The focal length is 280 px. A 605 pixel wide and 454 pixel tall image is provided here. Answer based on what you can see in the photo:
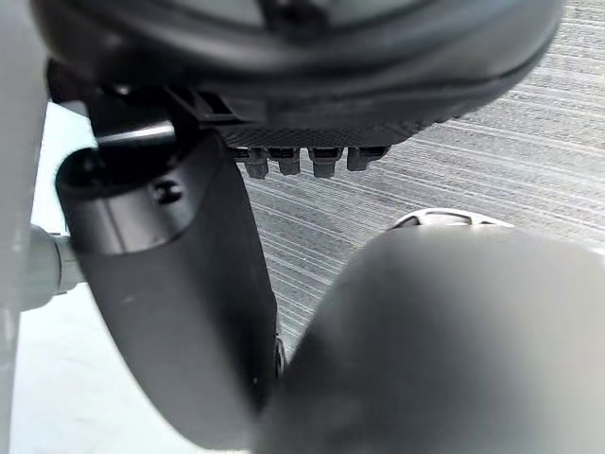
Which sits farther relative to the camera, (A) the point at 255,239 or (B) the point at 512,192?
(B) the point at 512,192

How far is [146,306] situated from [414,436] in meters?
0.06

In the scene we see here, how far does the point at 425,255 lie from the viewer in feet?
0.42

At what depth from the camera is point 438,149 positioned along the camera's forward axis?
547 mm

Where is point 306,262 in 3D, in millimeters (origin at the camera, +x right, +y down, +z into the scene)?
(-4, 77, 709)

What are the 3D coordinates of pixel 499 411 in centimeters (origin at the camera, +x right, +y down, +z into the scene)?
(4.8, 4.5, 7.1)

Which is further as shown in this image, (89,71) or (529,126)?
(529,126)

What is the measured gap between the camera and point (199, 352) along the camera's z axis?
6.1 centimetres

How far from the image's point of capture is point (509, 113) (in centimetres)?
49.7

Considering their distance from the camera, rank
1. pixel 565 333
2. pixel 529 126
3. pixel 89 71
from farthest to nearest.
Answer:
1. pixel 529 126
2. pixel 565 333
3. pixel 89 71

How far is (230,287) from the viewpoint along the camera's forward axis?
6.3cm

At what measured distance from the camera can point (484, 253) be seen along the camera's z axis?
12.6cm

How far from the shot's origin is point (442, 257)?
126 mm

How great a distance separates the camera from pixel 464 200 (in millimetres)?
529

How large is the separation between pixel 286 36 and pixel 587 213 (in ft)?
2.04

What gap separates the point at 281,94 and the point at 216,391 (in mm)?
66

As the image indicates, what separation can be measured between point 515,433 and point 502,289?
56 millimetres

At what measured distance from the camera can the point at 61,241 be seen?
0.25 m

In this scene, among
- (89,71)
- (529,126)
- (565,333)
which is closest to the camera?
(89,71)

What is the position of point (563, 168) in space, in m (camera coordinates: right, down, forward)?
(0.425, -0.105, 0.469)

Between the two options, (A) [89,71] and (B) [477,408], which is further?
(B) [477,408]

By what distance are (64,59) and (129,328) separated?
0.164 feet

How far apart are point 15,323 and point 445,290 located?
0.20 m
